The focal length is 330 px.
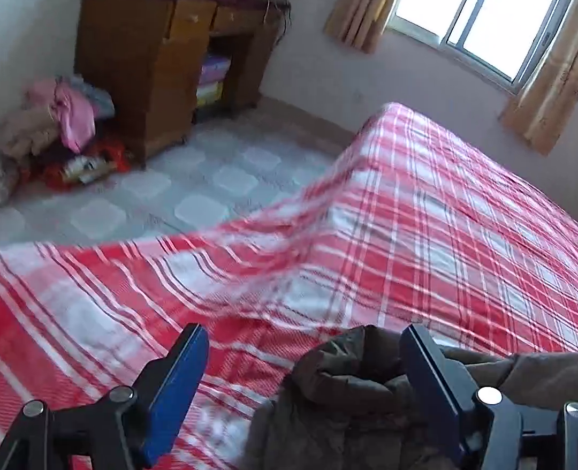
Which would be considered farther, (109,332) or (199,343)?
(109,332)

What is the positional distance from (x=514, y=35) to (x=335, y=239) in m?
2.068

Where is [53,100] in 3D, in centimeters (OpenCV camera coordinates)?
(-86.4, -49.2, 91.8)

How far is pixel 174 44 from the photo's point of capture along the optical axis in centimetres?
105.7

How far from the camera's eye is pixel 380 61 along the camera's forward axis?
1.753 m

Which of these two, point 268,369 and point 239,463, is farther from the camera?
point 268,369

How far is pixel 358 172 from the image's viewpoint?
23.09 inches

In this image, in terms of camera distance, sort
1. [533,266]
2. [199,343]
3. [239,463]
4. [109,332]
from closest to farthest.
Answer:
[199,343] < [239,463] < [109,332] < [533,266]

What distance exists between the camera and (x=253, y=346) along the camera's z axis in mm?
267

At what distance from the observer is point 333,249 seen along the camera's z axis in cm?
38.7

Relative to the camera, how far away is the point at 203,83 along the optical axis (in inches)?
58.37

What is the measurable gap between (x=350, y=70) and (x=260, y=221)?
163.9 cm

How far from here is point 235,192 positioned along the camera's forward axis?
4.575 feet

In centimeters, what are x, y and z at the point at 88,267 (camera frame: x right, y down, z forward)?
(-18.6, 2.9, 26.7)

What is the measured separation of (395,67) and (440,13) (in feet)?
1.585

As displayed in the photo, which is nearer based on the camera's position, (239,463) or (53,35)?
(239,463)

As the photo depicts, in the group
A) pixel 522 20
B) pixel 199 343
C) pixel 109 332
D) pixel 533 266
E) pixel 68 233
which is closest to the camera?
pixel 199 343

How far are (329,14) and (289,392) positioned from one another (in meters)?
2.057

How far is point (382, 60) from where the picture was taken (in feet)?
5.731

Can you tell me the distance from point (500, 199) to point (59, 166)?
1491mm

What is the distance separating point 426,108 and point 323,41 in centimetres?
75.6

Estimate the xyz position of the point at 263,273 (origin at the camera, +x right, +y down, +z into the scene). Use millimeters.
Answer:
(-31, 45, 395)

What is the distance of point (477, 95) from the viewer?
1658 mm
